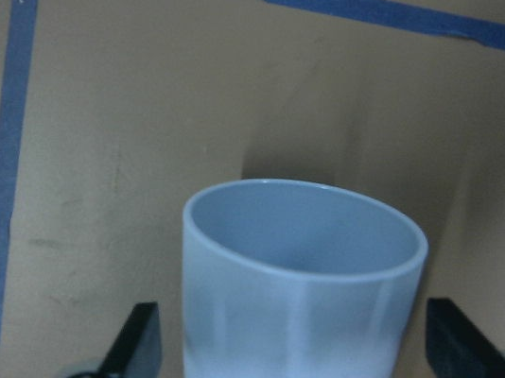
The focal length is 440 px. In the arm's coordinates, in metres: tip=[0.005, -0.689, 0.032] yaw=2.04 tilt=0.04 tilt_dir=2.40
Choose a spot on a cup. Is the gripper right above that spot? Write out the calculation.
Cup: pixel (338, 301)
Where the gripper would land: (289, 310)
Gap right in the picture ≈ 0.009 m
Gap up in the picture ≈ 0.022 m
Picture right, in the arm's axes = (cos(yaw), sin(yaw)) = (cos(2.04), sin(2.04)) = (-0.452, 0.892)
Picture up, in the arm's axes = (-sin(yaw), cos(yaw)) = (-0.892, -0.452)
Move = gap right × picture right + gap up × picture up = 0.009 × (-0.452, 0.892) + 0.022 × (-0.892, -0.452) = (-0.024, -0.002) m
Goal = tip + move = (0.005, -0.689) + (-0.024, -0.002) = (-0.019, -0.691) m
Distance to move = √((-0.024)² + (-0.002)²) = 0.024 m
Lined up (within 0.02 m)? 0.024 ≥ 0.02, so no
